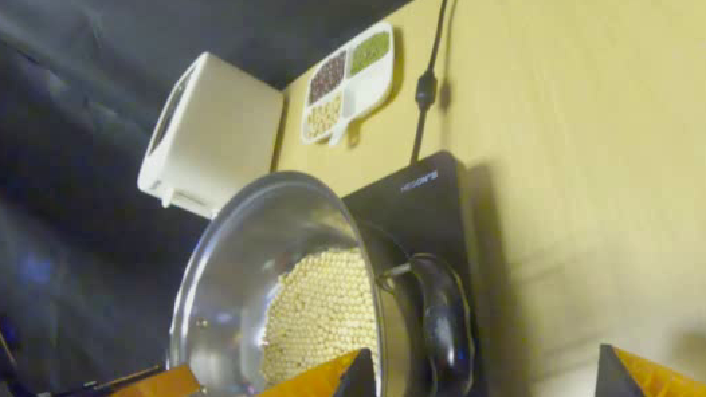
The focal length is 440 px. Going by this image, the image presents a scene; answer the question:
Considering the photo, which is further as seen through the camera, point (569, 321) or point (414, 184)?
point (414, 184)

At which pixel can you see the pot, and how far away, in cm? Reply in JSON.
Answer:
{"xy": [285, 305], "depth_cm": 35.7}

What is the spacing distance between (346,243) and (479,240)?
10.1cm

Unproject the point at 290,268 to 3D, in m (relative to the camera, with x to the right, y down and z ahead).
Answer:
(-0.056, 0.068, 0.365)

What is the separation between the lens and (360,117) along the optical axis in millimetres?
496

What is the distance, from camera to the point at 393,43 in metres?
0.498

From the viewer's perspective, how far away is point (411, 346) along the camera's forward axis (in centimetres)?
19.6

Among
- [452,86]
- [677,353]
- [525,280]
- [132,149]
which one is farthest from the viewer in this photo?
[132,149]

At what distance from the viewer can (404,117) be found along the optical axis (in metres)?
0.438

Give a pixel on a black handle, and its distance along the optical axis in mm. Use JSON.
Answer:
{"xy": [442, 331], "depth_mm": 197}

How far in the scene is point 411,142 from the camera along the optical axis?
1.349 ft

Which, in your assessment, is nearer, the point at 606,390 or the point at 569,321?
the point at 606,390

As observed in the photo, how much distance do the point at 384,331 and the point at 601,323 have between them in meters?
0.140

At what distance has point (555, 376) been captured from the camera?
22.8 centimetres

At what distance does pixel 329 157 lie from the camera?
1.675ft

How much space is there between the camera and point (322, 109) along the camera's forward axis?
547 mm

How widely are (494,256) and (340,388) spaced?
208 millimetres

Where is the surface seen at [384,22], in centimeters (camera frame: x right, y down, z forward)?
(3.2, -28.2, 56.3)

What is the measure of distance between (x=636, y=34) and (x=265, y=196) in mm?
332
